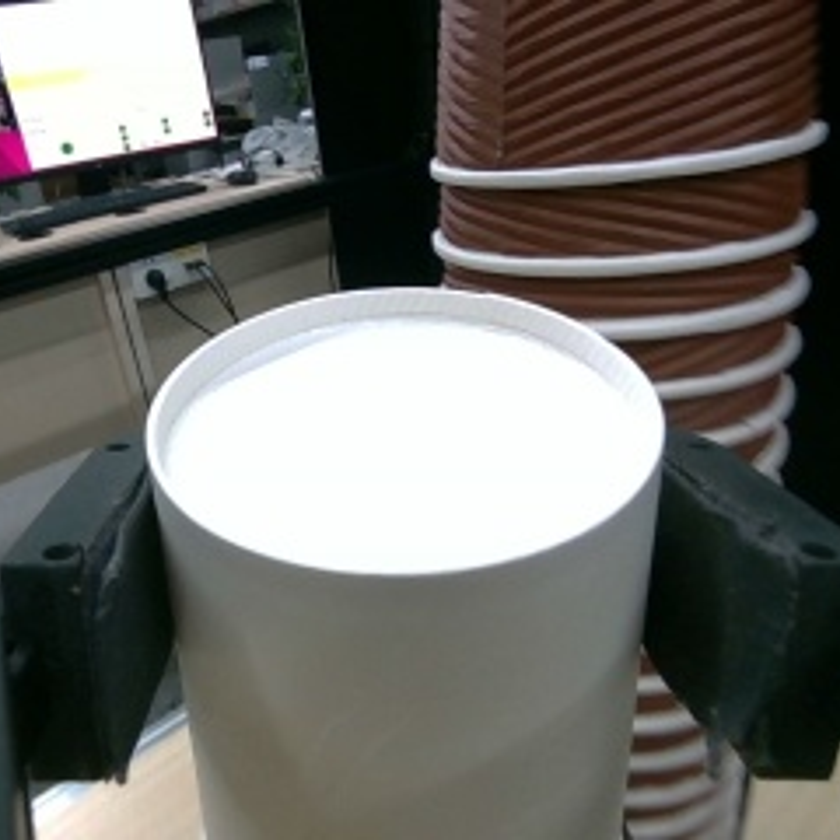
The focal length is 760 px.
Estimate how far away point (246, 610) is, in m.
0.07
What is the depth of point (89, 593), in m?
0.07
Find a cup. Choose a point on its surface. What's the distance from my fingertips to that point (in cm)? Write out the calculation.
Where the fingertips would meet: pixel (403, 471), depth ~ 11.4 cm
Cup: pixel (404, 435), depth ~ 8.6 cm
Forward = object depth - fingertip depth = 8.6 - 11.4 = -2.8 cm
Right of the fingertips ~ -0.2 cm
Down from the fingertips ~ -0.6 cm
Total distance = sqrt(forward**2 + right**2 + down**2) = sqrt((-2.8)**2 + (-0.2)**2 + (-0.6)**2) = 2.9 cm
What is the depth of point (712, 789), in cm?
21.4
